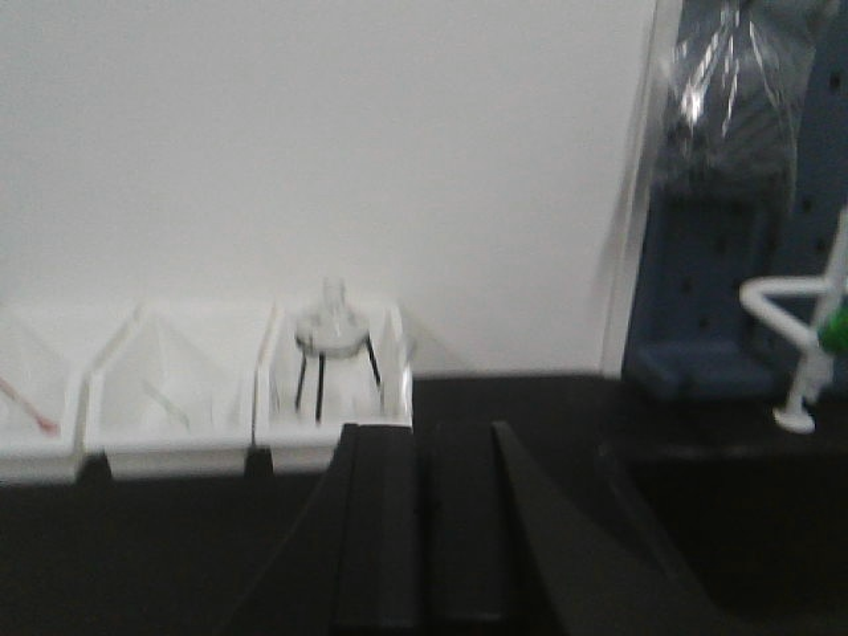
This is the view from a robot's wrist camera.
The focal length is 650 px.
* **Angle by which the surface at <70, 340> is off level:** 80°
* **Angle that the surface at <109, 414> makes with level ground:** 78°
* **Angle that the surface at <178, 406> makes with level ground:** 28°
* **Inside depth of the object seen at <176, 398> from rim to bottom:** 8.7 cm
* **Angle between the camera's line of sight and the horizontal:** 24°
